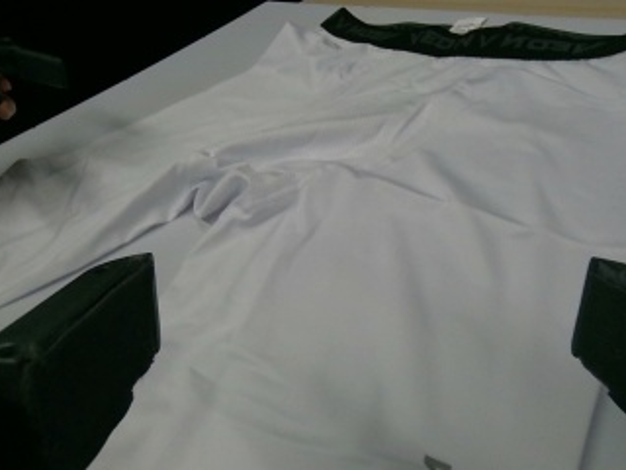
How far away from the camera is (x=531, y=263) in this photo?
7.52 inches

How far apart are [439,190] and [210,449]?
0.174m

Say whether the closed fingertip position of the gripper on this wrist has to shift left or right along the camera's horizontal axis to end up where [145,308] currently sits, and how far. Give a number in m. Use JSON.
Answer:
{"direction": "left", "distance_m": 0.044}

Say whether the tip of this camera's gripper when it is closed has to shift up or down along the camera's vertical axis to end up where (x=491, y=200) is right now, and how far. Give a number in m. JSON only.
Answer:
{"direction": "up", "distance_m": 0.027}

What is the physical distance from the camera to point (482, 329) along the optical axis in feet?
0.574

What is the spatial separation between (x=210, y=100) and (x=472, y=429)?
37.2cm

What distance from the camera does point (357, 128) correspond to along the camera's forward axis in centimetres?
30.6

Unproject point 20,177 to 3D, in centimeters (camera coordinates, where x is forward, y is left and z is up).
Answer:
(41.2, 28.2, 5.6)

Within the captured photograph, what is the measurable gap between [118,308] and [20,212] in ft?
1.188

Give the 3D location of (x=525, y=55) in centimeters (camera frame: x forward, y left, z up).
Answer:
(32.0, -16.3, 13.7)

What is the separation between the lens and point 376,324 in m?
0.191

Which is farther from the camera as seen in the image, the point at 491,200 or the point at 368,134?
the point at 368,134

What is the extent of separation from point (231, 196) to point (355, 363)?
6.25 inches

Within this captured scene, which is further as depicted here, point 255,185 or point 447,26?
point 447,26

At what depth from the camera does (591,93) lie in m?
0.268

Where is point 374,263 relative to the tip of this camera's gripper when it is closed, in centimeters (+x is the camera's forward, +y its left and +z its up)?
(10.4, -2.0, -0.6)

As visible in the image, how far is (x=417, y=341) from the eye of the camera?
0.588ft

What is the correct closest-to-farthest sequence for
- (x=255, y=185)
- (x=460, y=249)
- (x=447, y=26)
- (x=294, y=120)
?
(x=460, y=249), (x=255, y=185), (x=294, y=120), (x=447, y=26)

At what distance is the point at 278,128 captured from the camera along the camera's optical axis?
13.25 inches

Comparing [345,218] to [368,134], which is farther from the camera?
[368,134]

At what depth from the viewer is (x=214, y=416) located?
18.1 cm

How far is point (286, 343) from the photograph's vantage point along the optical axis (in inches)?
7.76

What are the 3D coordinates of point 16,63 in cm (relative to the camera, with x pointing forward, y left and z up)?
(35.6, 24.7, 14.3)

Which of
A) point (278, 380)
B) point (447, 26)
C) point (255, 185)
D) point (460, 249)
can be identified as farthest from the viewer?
point (447, 26)

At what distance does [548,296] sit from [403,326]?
2.45 inches

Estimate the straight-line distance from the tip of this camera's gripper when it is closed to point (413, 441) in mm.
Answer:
81

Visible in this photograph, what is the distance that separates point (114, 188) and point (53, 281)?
0.093m
